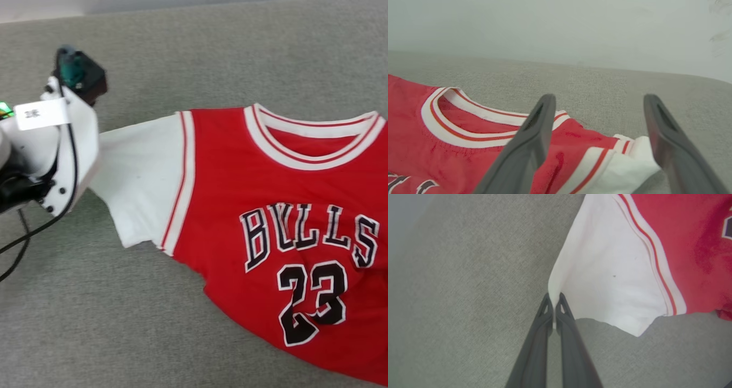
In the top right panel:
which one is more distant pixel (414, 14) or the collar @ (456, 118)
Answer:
pixel (414, 14)
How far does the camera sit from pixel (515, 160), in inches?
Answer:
around 3.1 in
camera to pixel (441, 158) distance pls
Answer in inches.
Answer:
around 8.7 in
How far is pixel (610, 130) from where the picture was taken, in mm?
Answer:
around 259 mm
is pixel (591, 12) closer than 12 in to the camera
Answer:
no
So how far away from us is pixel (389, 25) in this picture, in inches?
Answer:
around 25.2 in
